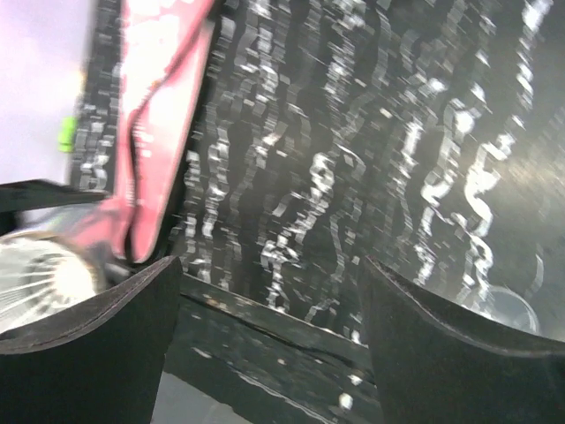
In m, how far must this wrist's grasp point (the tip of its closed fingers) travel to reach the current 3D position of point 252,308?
0.380

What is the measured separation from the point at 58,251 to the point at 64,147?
657 mm

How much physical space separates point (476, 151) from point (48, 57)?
763 millimetres

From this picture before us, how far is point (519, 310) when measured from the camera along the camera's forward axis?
35.3 centimetres

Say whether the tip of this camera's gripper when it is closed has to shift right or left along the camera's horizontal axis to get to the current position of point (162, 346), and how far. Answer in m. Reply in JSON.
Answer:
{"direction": "left", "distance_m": 0.034}

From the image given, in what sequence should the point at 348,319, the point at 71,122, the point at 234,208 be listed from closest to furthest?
1. the point at 348,319
2. the point at 234,208
3. the point at 71,122

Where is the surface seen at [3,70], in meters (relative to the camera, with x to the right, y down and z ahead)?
(-0.496, -0.251, 0.658)

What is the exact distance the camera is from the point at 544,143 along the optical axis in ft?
1.142

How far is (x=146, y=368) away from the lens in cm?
10.9

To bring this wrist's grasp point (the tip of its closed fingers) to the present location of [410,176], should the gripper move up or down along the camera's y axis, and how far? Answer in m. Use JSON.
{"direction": "up", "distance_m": 0.059}

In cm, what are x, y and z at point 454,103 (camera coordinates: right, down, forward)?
(17.2, -10.9, 38.7)

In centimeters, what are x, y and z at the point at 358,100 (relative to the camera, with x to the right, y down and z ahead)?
(8.7, -12.7, 43.9)

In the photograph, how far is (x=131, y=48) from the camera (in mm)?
623

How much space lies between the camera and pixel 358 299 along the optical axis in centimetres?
43.0

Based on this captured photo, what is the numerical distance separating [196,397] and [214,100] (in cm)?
43.1

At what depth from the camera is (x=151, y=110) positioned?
58.7cm

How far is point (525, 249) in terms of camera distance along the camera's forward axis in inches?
13.88

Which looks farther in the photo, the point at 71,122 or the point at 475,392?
the point at 71,122

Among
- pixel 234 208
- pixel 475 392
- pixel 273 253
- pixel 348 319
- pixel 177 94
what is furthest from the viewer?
pixel 177 94

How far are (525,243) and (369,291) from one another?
0.291 meters

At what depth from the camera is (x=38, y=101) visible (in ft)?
2.359

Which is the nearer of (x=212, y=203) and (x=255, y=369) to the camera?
(x=255, y=369)

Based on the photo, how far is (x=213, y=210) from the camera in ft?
1.776

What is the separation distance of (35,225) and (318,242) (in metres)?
0.302

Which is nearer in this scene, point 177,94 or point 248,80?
point 248,80

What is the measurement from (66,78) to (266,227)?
569 millimetres

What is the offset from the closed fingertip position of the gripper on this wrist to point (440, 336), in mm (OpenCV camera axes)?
(38, 4, -71)
